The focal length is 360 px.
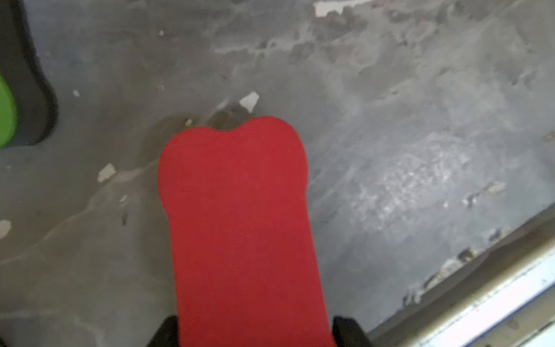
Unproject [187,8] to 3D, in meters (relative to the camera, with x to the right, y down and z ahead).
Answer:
(-0.029, -0.049, 0.107)

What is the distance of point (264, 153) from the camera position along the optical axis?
0.335 ft

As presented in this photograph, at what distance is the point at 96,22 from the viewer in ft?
0.347

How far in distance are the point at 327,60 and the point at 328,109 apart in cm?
1.5

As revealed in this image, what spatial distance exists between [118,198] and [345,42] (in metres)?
0.086

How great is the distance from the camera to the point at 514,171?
0.391ft

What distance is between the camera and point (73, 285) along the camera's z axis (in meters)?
0.115

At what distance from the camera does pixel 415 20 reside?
112 mm

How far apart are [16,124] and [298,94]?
8.0cm

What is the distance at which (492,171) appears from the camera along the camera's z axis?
0.390 feet

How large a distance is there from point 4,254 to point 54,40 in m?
0.067

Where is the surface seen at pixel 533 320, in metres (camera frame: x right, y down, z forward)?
(0.080, 0.042, 0.122)

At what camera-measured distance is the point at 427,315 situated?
0.122 meters

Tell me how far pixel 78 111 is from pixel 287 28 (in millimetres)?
71

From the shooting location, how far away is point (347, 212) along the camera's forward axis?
4.63 inches

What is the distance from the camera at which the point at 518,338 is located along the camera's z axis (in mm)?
123

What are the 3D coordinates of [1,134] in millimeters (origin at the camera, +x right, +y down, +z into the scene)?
(-73, -10, 88)

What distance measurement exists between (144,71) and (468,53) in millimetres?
103
